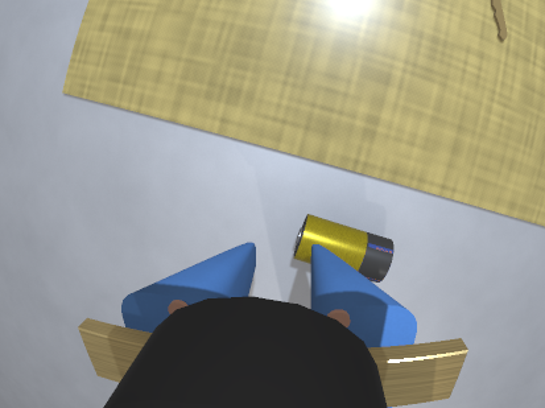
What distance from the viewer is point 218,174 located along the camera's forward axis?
186 millimetres

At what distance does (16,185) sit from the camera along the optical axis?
21.0cm

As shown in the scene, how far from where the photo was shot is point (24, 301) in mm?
237

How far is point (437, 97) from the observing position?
159mm

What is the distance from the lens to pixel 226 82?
0.562 ft

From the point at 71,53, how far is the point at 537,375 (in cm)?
46.8

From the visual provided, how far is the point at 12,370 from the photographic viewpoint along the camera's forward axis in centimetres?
27.3

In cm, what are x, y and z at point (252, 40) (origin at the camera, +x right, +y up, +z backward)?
(-1.3, 9.2, -16.4)

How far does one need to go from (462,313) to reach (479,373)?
0.237ft

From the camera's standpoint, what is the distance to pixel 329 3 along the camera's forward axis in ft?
0.507

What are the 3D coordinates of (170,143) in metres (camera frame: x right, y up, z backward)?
(-0.062, 0.036, -0.185)

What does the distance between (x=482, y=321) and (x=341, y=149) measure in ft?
0.540

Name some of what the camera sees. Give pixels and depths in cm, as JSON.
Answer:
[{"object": "battery", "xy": [346, 246], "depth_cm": 16.1}]

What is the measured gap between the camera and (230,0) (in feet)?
0.526
